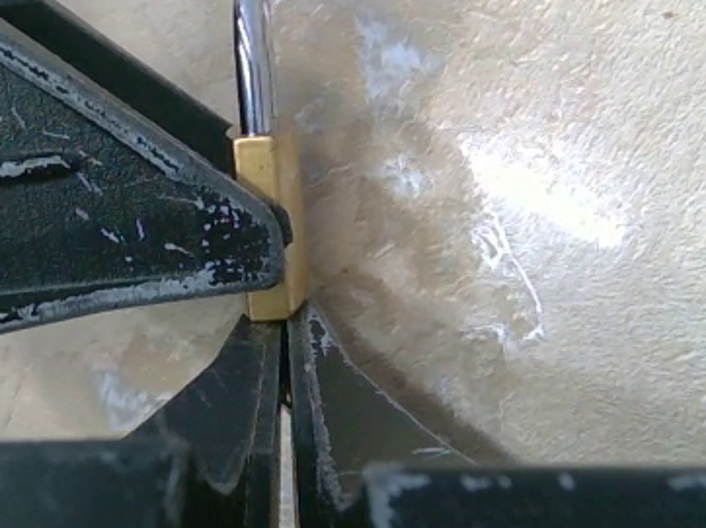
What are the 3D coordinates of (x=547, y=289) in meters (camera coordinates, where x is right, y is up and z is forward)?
(0.034, -0.004, 0.138)

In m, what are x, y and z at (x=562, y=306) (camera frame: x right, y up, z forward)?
(0.036, -0.007, 0.137)

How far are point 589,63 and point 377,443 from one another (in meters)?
0.09

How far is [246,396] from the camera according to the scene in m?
0.10

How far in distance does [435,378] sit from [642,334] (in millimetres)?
37

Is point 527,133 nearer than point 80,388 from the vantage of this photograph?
Yes

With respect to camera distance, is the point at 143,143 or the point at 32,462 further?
the point at 143,143

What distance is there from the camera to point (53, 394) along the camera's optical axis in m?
0.19

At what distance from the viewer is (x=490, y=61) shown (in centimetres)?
15.3

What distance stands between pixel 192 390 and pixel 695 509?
0.07m

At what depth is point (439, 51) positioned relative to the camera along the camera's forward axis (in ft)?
0.52

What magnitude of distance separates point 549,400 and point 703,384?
0.079 ft

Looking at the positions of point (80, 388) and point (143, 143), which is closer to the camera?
point (143, 143)

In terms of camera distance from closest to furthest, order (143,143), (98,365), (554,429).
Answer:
(143,143), (554,429), (98,365)

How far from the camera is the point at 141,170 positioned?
0.11 m

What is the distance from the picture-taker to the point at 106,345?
189 mm

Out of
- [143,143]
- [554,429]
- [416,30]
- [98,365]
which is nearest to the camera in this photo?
[143,143]

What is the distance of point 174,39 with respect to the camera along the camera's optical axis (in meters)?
0.20

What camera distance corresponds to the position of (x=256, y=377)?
102 millimetres

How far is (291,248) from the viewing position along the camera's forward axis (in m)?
0.13

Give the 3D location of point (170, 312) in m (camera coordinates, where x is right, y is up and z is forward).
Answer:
(-0.043, -0.011, 0.180)

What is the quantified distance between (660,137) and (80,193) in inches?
3.80
